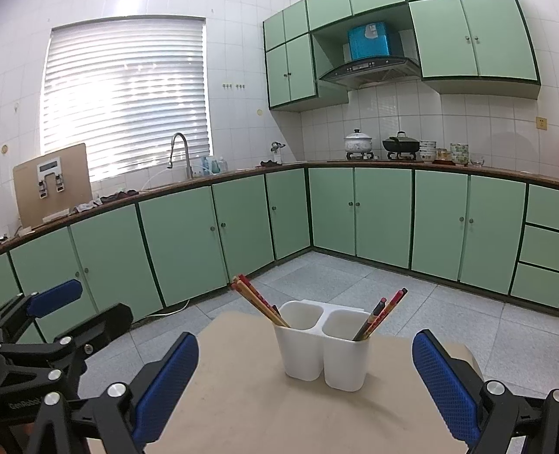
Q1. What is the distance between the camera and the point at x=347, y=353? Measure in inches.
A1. Roughly 13.0 in.

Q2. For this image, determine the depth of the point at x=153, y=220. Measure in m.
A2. That's 1.457 m.

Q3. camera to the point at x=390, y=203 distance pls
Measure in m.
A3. Estimated at 1.693 m.

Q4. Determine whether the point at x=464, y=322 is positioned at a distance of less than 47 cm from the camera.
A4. No

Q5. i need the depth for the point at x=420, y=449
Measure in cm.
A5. It's 22.1 cm away.

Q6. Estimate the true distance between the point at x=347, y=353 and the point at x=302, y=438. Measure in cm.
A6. About 14.2 cm.

